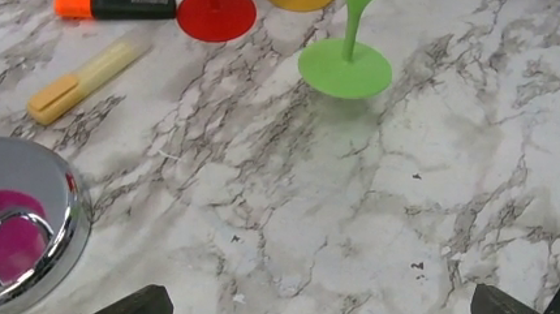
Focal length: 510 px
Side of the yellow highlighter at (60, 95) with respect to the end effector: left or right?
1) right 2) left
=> 2
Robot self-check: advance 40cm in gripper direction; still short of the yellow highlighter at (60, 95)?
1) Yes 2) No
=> 2
